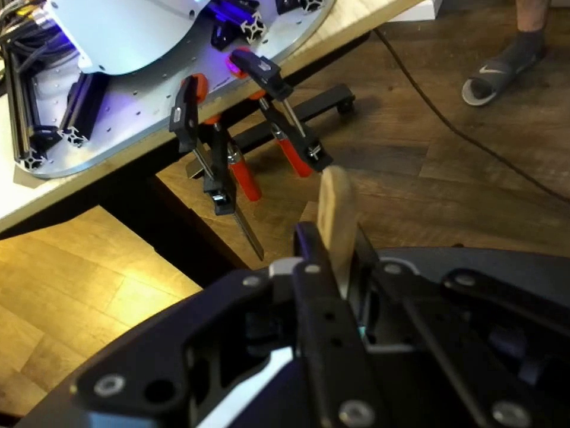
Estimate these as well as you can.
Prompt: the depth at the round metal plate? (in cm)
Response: approximately 50 centimeters

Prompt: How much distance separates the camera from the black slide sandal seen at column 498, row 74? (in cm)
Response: approximately 135 centimeters

